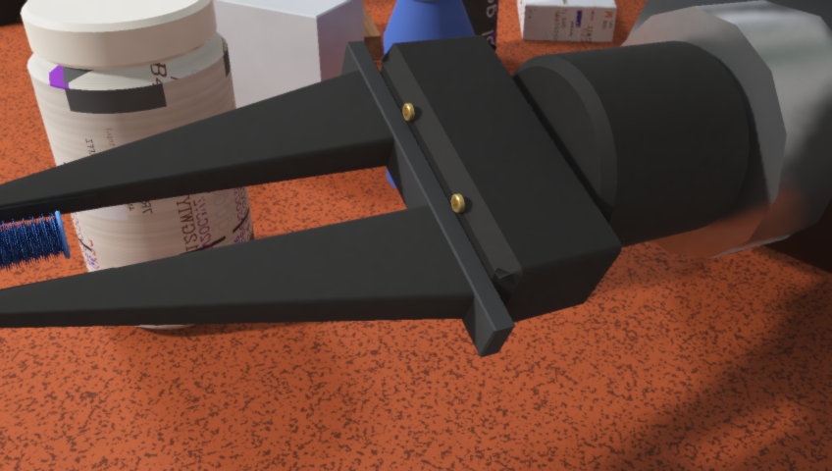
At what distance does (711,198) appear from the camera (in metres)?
0.227

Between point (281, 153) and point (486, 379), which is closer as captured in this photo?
point (281, 153)

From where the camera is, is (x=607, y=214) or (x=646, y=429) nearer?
(x=607, y=214)

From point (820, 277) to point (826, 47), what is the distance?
143mm

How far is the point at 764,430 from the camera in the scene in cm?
26.5

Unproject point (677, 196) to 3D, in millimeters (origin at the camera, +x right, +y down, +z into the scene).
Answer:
(75, -11, 219)

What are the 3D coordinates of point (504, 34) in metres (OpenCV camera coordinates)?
(0.069, -0.157, 0.599)

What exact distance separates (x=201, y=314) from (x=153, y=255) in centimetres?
11.8

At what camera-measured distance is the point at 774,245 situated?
27.7 centimetres

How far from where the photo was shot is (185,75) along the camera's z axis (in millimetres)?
255

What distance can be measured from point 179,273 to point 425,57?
0.098m

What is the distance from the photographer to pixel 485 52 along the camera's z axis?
23.5 centimetres

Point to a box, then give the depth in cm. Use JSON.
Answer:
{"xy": [567, 20], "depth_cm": 57.6}

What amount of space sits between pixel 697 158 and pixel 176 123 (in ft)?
0.547

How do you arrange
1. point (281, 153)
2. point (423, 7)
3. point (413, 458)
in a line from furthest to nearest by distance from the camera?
point (423, 7) > point (413, 458) > point (281, 153)

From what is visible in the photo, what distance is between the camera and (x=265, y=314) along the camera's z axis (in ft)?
0.587

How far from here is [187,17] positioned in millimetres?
251

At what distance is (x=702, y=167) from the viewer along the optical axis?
0.717ft
